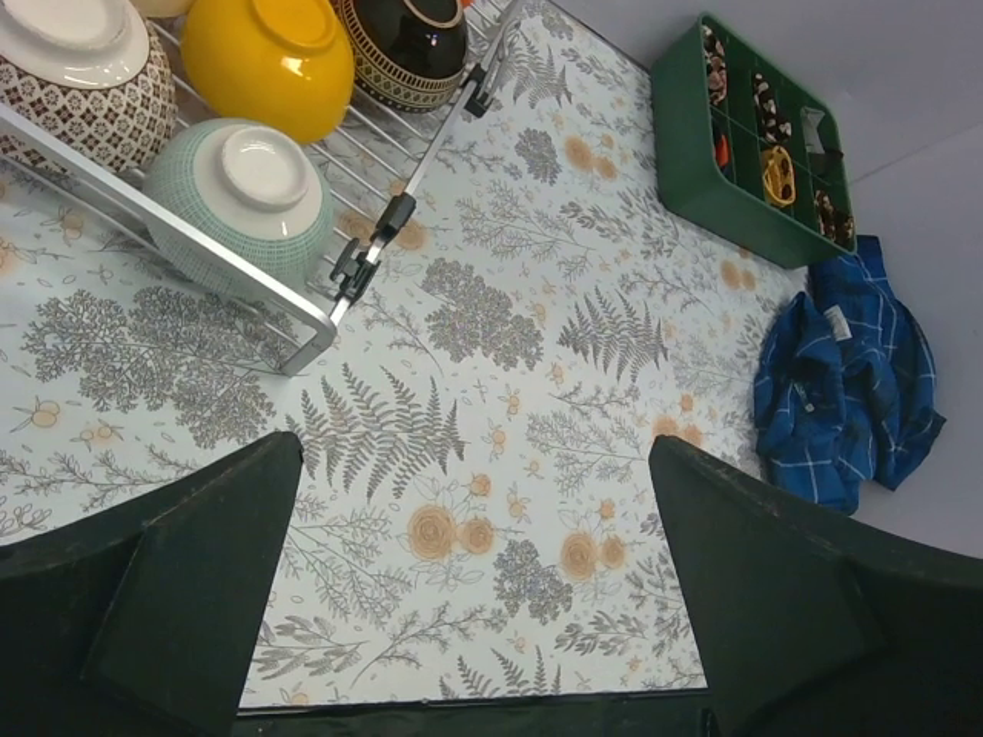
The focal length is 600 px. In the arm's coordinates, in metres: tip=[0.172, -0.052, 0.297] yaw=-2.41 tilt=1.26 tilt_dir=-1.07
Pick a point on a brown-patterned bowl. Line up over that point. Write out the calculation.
Brown-patterned bowl: pixel (83, 65)
Going straight down, the gripper lands at: (214, 516)
Gap right in the picture ≈ -0.111 m
Gap up in the picture ≈ 0.203 m
Picture right, in the arm's axes = (cos(yaw), sin(yaw)) = (cos(-2.41), sin(-2.41)) = (-0.744, -0.668)
Picture up, in the arm's axes = (-sin(yaw), cos(yaw)) = (0.668, -0.744)
Move = gap right × picture right + gap up × picture up = -0.111 × (-0.744, -0.668) + 0.203 × (0.668, -0.744) = (0.218, -0.077) m
Goal = tip + move = (0.172, -0.052) + (0.218, -0.077) = (0.390, -0.129) m
Distance to move = √(0.218² + (-0.077)²) = 0.231 m
Lined up before the move (within 0.02 m)? 0.231 ≥ 0.02, so no
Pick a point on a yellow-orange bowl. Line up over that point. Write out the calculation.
Yellow-orange bowl: pixel (271, 62)
Going straight down, the gripper lands at: (214, 516)
Gap right in the picture ≈ -0.024 m (measured in the arm's xy plane; from this camera angle, the point appears right of the landing spot)
Gap up in the picture ≈ 0.257 m
Picture right, in the arm's axes = (cos(yaw), sin(yaw)) = (cos(-2.41), sin(-2.41)) = (-0.744, -0.668)
Picture up, in the arm's axes = (-sin(yaw), cos(yaw)) = (0.668, -0.744)
Move = gap right × picture right + gap up × picture up = -0.024 × (-0.744, -0.668) + 0.257 × (0.668, -0.744) = (0.190, -0.175) m
Goal = tip + move = (0.172, -0.052) + (0.190, -0.175) = (0.362, -0.227) m
Distance to move = √(0.190² + (-0.175)²) = 0.258 m
Lined up before the move (within 0.02 m)? 0.258 ≥ 0.02, so no
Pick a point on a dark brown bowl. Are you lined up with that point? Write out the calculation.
Dark brown bowl: pixel (407, 42)
Going straight down, the gripper lands at: (214, 516)
Gap right in the picture ≈ 0.063 m
Gap up in the picture ≈ 0.323 m
Picture right, in the arm's axes = (cos(yaw), sin(yaw)) = (cos(-2.41), sin(-2.41)) = (-0.744, -0.668)
Picture up, in the arm's axes = (-sin(yaw), cos(yaw)) = (0.668, -0.744)
Move = gap right × picture right + gap up × picture up = 0.063 × (-0.744, -0.668) + 0.323 × (0.668, -0.744) = (0.169, -0.282) m
Goal = tip + move = (0.172, -0.052) + (0.169, -0.282) = (0.341, -0.334) m
Distance to move = √(0.169² + (-0.282)²) = 0.329 m
Lined up (within 0.02 m)? 0.329 ≥ 0.02, so no
